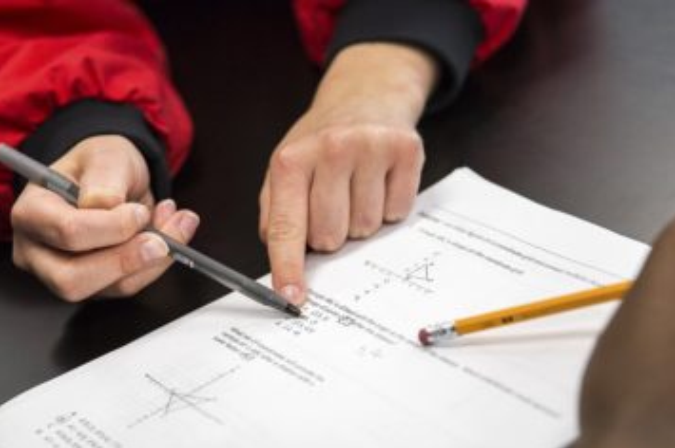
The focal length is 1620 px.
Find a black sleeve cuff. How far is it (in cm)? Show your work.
Location: (94, 126)
Edge pixels: (37, 128), (162, 149)
Size in the image = sqrt((162 - 37)^2 + (149 - 128)^2) = 127 px
Real size: about 5.4 cm
Depth = focal length * real size / size in the image = 1620 * 5.4 / 127 = 68.9 cm
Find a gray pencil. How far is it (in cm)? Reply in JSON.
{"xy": [173, 245], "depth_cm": 61.0}
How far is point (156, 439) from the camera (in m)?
0.53
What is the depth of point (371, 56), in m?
0.71
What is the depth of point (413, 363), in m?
0.54
